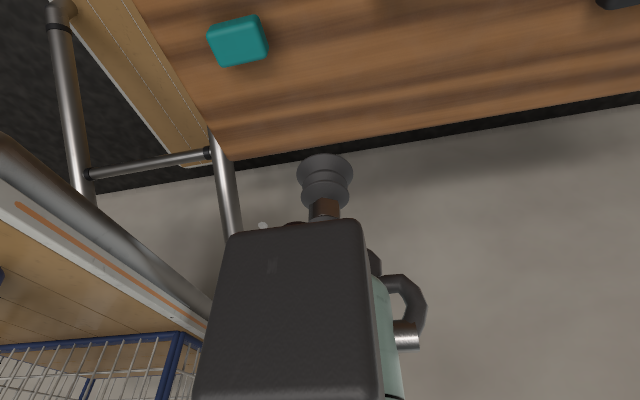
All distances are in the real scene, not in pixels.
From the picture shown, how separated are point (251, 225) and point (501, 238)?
961mm

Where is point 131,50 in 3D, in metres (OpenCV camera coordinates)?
(-0.603, -0.478, 0.987)

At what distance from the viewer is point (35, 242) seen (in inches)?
12.65

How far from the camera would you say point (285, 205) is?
1370 millimetres

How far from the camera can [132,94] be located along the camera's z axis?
43.49 inches

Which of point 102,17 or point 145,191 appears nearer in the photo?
point 102,17

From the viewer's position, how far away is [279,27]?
0.340 metres

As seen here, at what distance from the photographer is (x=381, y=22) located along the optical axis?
337 mm

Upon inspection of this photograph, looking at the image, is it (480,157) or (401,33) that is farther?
(480,157)

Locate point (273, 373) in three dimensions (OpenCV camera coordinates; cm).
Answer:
(-0.8, 2.8, 5.0)

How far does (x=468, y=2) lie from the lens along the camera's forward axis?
32.2 centimetres

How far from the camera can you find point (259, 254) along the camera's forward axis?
0.215ft

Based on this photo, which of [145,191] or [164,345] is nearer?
[164,345]

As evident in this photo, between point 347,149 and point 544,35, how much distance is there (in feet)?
3.760

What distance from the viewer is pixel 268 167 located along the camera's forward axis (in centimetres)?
156.1

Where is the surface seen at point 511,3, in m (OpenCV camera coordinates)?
(0.201, -0.206, 0.323)

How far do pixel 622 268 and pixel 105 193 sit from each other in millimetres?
2260

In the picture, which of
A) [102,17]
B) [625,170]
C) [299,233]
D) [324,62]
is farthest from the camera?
[625,170]

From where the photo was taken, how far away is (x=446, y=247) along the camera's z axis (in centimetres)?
107.8

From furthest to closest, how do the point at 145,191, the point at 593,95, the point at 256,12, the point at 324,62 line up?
the point at 145,191, the point at 593,95, the point at 324,62, the point at 256,12

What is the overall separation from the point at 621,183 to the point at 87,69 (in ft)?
6.572

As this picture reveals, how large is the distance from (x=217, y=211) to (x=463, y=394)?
115.6 centimetres

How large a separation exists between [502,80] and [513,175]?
97.6 centimetres
